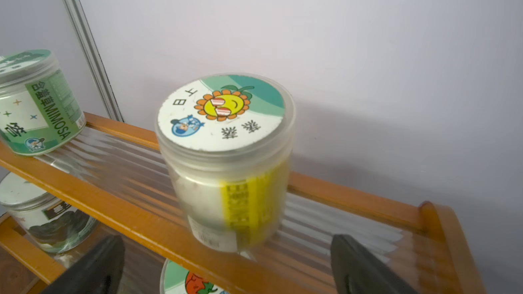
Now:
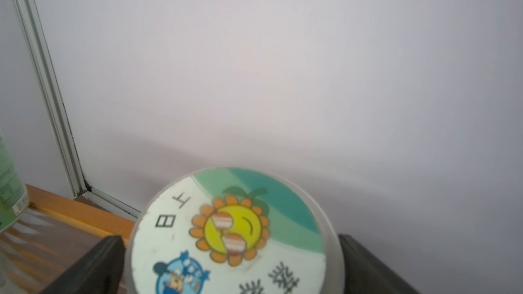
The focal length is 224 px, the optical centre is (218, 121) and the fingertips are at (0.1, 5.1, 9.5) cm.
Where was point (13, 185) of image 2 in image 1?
[74, 106]
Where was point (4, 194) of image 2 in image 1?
[69, 111]
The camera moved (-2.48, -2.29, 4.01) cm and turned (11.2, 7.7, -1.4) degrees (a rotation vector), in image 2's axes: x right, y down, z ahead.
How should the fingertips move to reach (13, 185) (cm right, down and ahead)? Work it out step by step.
Match in image 1: (74, 106)
Lens distortion: small, but non-square pixels can throw off triangulation
Estimated depth ≈ 17.9 cm
Right of the camera ≈ -16.4 cm
Down from the camera ≈ 4.8 cm
From the fingertips = (right, down, depth) − fingertips = (-16.4, 4.8, 17.9) − (0.1, 5.1, 9.5) = (-16.5, -0.3, 8.4) cm
Is that point where the fingertips would close? no
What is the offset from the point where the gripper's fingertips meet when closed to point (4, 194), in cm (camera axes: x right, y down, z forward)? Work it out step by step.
Match in image 1: (69, 111)
Lens distortion: small, but non-square pixels can throw off triangulation
Estimated depth ≈ 17.1 cm
Right of the camera ≈ -16.4 cm
Down from the camera ≈ 5.2 cm
From the fingertips = (right, down, depth) − fingertips = (-16.4, 5.2, 17.1) − (0.1, 5.1, 9.5) = (-16.5, 0.1, 7.6) cm
Is that point where the fingertips would close? no
